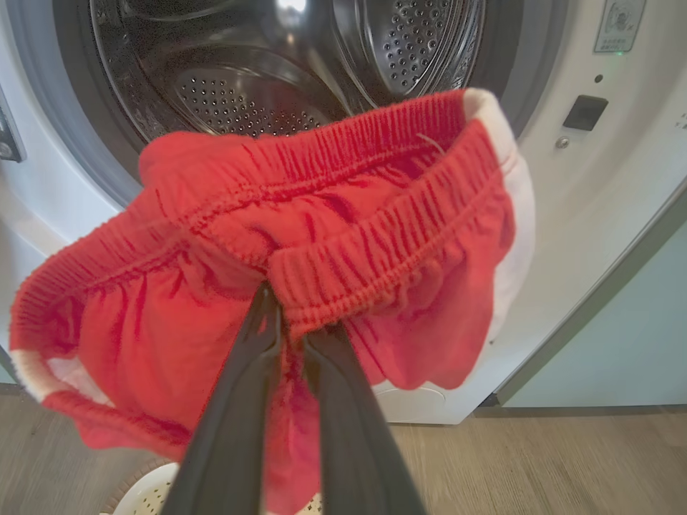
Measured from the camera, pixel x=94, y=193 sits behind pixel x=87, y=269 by 15 centimetres.
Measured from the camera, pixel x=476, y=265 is 10 centimetres away.
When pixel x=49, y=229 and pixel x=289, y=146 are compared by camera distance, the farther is pixel x=49, y=229.
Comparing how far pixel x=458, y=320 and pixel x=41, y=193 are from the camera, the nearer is pixel x=458, y=320.
